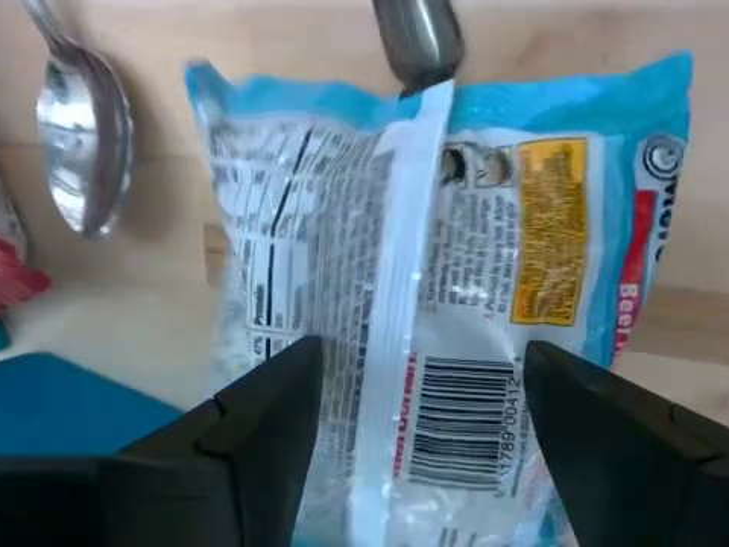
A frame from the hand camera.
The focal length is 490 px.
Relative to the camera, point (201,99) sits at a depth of 124 millimetres.
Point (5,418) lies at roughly 166 millimetres from the camera.
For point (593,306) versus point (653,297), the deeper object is point (653,297).
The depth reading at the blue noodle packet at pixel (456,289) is 106 millimetres.
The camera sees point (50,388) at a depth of 186 millimetres.
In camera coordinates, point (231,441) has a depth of 62 millimetres.
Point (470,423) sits 112 millimetres from the camera.
